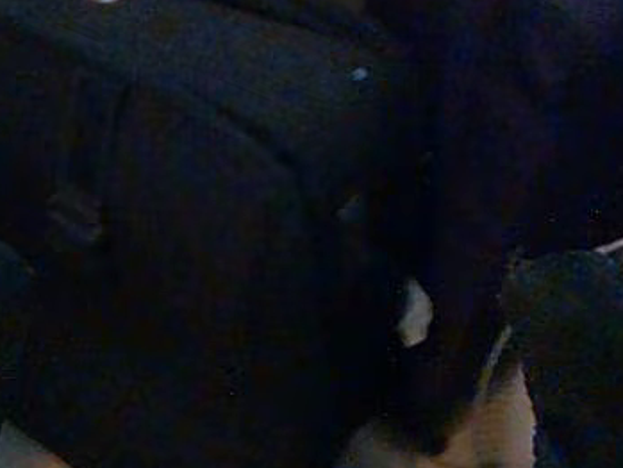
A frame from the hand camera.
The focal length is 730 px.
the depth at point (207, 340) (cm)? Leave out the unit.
55.1
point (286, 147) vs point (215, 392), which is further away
point (215, 392)
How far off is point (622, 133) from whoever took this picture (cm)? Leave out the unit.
68.9
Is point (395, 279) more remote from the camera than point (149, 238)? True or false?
true
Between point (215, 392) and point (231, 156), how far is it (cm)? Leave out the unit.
21.5
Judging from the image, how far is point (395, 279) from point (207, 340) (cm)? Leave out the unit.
19.9
